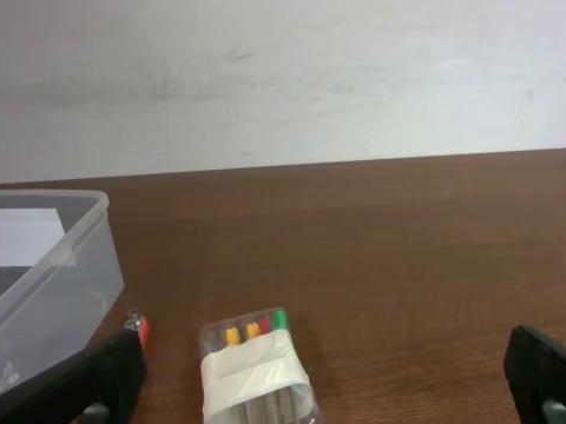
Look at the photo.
Question: Q: lateral offset of the pack at <254, 365> from the end effector's fingertips. Use mm.
Answer: 49 mm left, roughly.

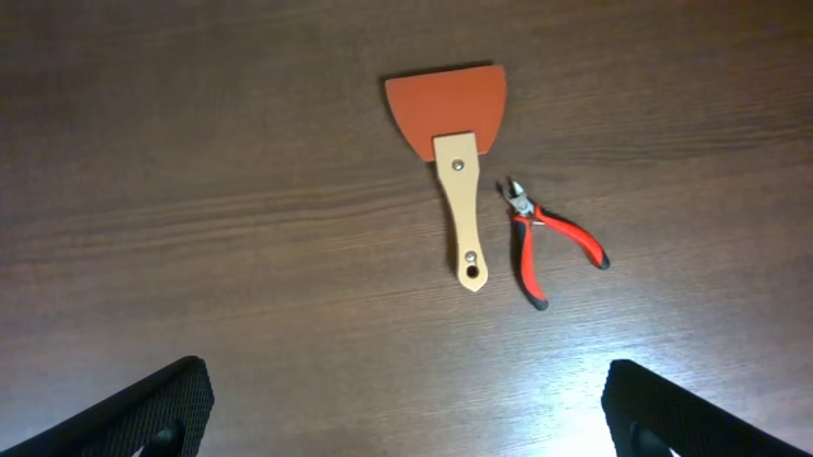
Question: Q: lateral offset of the wooden handle at <456, 152> from the end effector's fingertips. Use mm.
Answer: 42 mm right, roughly.

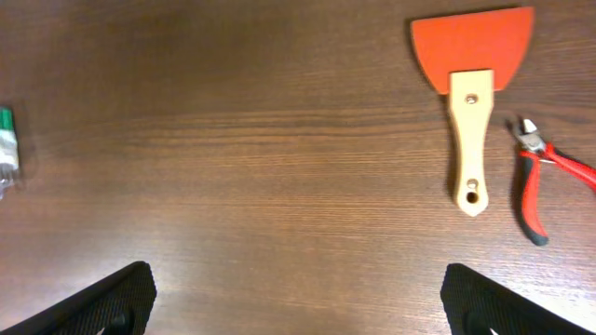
Question: Q: lateral offset of the wooden handle at <470, 93> from the end effector's fingertips. Use mm.
Answer: 156 mm right, roughly.

